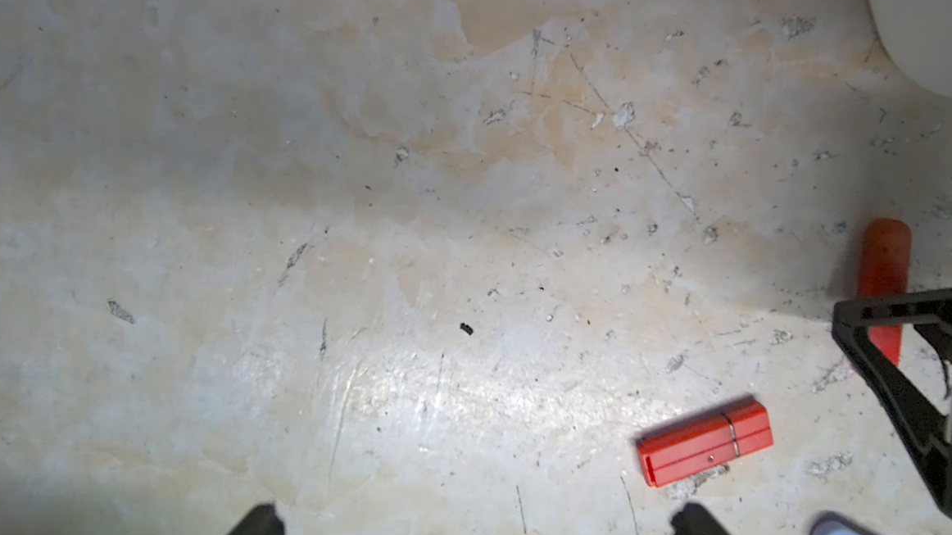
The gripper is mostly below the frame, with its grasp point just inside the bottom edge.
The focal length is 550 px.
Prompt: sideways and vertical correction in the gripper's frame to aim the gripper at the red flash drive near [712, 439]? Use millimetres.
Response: It's 87 mm to the right and 90 mm down in the gripper's frame.

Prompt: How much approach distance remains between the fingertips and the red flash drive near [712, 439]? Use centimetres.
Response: Approx. 9.9 cm.

